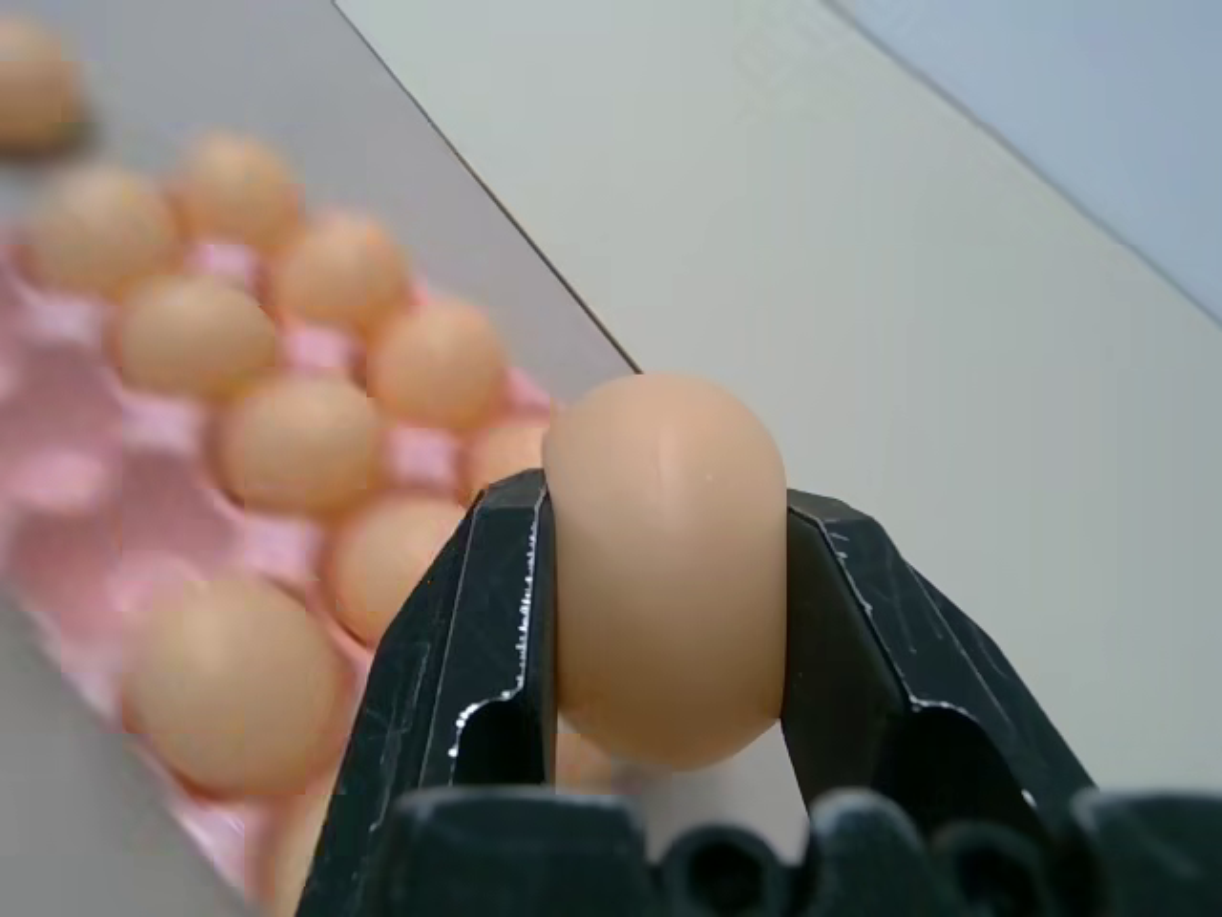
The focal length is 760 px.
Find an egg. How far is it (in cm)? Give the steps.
Location: (663, 472)
Endpoints: (658, 376), (683, 769)
Apparent size = √((683 − 658)² + (769 − 376)²) = 394 px
Physical size ≈ 4.6 cm
Distance from the camera = focal length × physical size ÷ apparent size = 760 × 4.6 ÷ 394 = 8.9 cm
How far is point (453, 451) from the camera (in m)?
0.21
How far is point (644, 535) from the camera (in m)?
0.08
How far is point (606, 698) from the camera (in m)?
0.08
